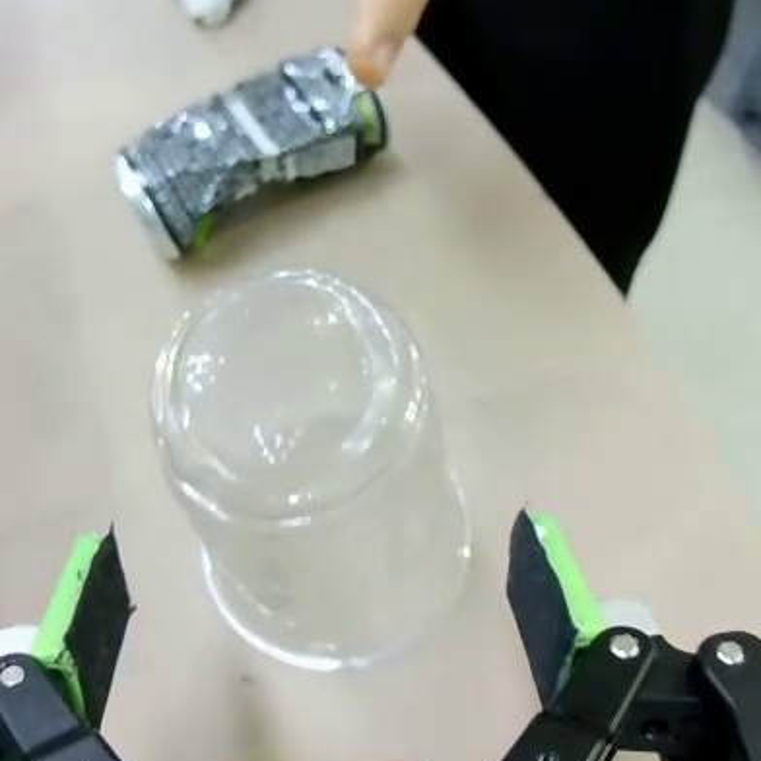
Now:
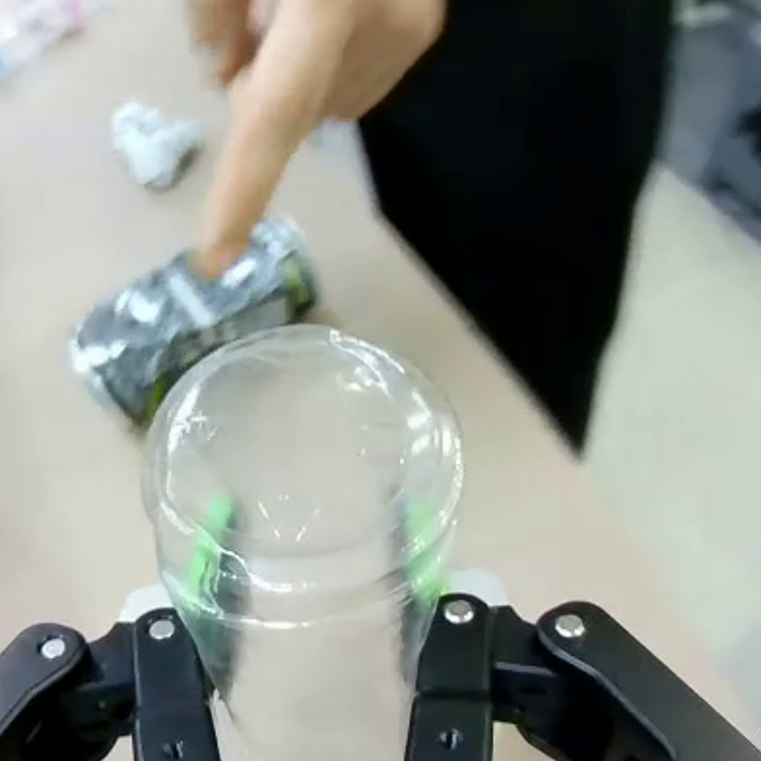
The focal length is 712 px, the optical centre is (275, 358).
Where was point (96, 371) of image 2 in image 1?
[147, 194]
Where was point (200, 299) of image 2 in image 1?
[264, 129]
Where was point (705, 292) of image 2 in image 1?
[727, 220]
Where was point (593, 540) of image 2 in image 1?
[660, 422]
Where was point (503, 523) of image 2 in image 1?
[571, 392]
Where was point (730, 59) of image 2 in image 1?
out of view
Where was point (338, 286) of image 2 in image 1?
[404, 133]
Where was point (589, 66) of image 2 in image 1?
out of view
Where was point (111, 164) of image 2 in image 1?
out of view
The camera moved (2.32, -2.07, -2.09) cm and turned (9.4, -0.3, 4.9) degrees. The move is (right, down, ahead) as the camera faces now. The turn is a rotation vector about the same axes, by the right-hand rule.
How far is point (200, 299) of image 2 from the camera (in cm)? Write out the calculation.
Match in image 1: (264, 129)
Lens distortion: too large to triangulate
Depth ≈ 30.6 cm
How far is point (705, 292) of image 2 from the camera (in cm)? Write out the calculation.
Match in image 1: (727, 220)
Lens distortion: too large to triangulate
Depth ≈ 138.0 cm
